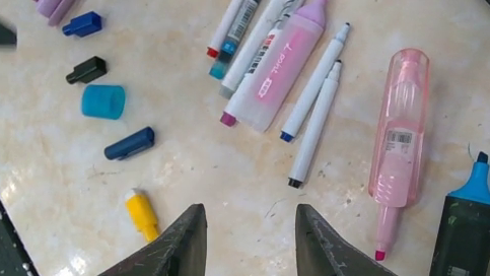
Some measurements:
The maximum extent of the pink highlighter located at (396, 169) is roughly 116 millimetres.
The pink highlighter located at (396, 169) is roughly 25 millimetres across.
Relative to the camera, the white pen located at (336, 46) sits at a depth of 277 millimetres.
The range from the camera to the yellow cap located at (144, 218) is 306 millimetres.
